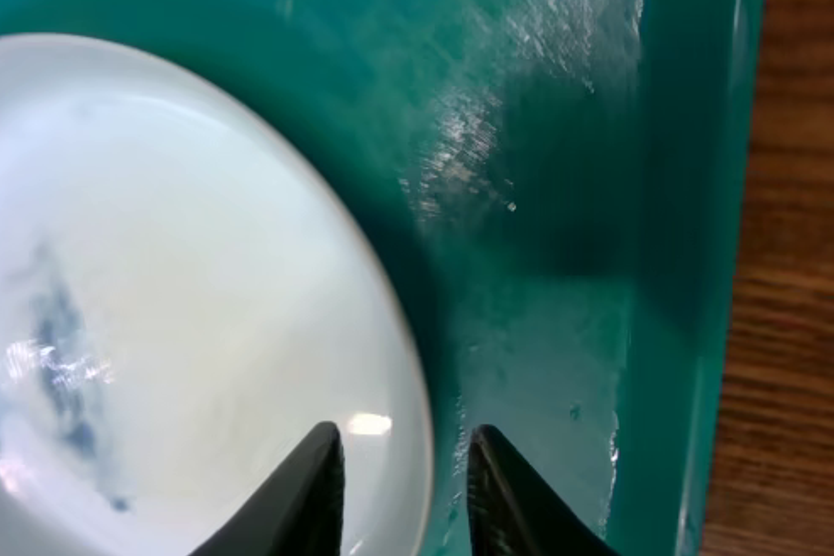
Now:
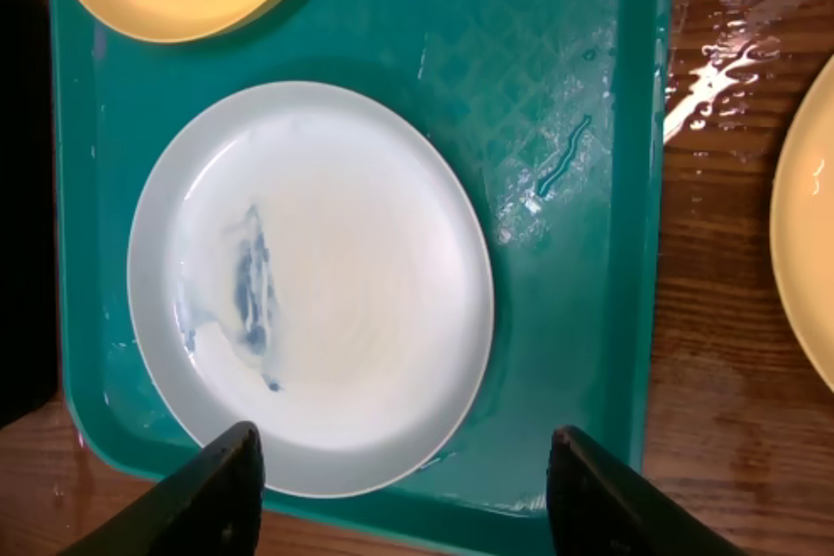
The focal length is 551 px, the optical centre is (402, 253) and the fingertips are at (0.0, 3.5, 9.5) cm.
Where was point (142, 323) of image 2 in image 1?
out of view
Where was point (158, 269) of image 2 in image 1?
out of view
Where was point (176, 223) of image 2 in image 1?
out of view
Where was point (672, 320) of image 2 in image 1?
[732, 431]
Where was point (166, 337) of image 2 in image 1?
out of view
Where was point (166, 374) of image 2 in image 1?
out of view
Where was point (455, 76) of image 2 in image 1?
[347, 12]
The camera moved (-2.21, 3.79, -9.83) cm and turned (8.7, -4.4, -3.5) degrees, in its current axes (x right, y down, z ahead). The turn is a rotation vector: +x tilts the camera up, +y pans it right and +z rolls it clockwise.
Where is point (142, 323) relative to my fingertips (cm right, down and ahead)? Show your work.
In image 1: out of view, so can't triangulate
Estimated depth ≈ 27.7 cm
Right of the camera ≈ -13.2 cm
Down from the camera ≈ 3.6 cm
From the fingertips = (right, down, depth) - fingertips = (-13.2, 3.6, 27.7) - (0.0, 3.5, 9.5) = (-13.2, 0.1, 18.2) cm
Between the fingers? no
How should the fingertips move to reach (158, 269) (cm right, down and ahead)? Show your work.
In image 1: out of view, so can't triangulate
Estimated depth ≈ 27.9 cm
Right of the camera = (x - centre x) · depth / focal length = (158 - 402) · 27.9 / 551 = -12.4 cm
Down from the camera = (y - centre y) · depth / focal length = (269 - 253) · 27.9 / 551 = 0.8 cm
From the fingertips = (right, down, depth) - fingertips = (-12.4, 0.8, 27.9) - (0.0, 3.5, 9.5) = (-12.4, -2.7, 18.4) cm
Between the fingers? no
